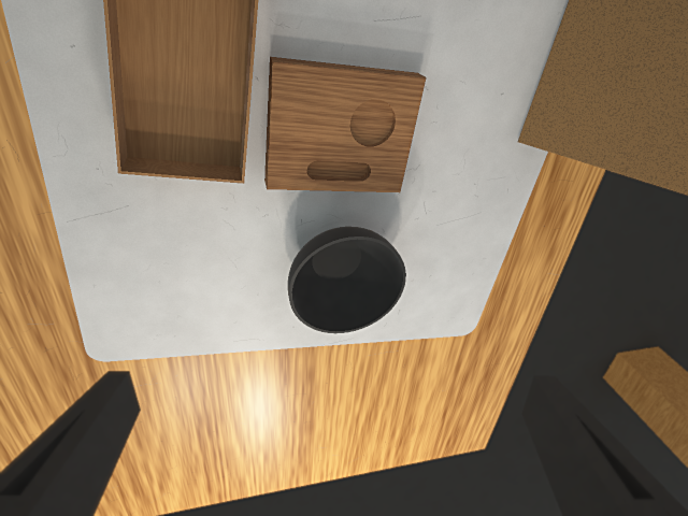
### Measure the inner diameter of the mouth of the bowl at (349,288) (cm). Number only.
8.6

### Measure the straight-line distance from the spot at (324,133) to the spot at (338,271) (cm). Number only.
12.3

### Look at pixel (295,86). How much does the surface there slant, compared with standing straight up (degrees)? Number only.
90

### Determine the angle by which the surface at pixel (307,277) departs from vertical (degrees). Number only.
51

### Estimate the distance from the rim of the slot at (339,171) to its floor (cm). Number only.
0.7

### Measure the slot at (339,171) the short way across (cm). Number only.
1.4

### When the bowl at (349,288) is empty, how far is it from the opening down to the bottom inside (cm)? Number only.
3.9

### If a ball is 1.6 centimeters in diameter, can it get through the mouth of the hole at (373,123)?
yep

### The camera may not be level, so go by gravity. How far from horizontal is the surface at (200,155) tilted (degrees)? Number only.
0

